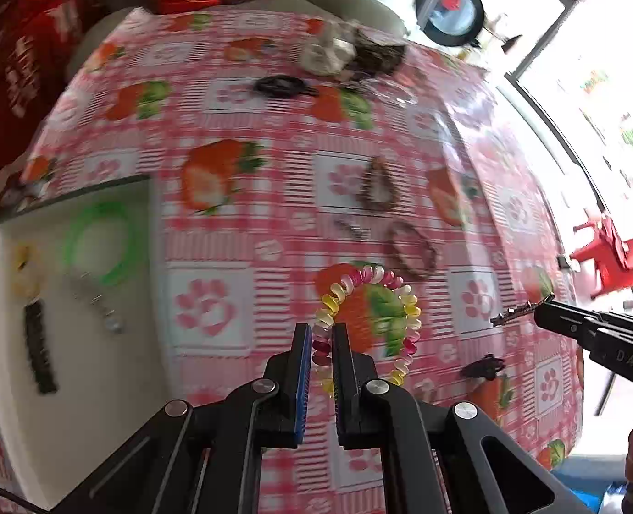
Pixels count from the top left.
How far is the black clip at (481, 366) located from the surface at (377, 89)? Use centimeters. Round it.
37 cm

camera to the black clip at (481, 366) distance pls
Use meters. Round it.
0.21 m

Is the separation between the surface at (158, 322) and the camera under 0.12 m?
No

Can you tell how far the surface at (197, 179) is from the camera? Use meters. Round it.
0.24 m

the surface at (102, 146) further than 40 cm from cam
No

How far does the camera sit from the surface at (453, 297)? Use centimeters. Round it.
25 cm

